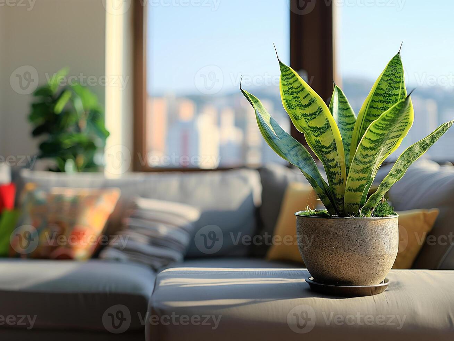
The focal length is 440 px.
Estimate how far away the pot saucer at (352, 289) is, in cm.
76.7
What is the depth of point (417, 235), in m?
1.419
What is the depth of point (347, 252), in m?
0.775
